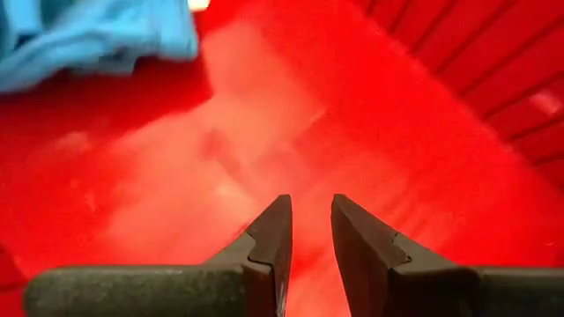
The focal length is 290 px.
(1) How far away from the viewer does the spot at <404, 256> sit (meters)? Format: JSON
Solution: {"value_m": 0.062}
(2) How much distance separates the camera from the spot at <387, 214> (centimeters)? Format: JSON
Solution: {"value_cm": 21.7}
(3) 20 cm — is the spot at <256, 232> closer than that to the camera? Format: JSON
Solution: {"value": true}
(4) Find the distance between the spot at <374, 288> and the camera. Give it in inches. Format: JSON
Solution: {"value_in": 2.7}
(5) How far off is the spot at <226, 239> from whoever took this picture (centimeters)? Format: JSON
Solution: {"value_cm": 20.6}
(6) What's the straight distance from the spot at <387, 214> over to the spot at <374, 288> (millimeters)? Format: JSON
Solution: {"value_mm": 161}
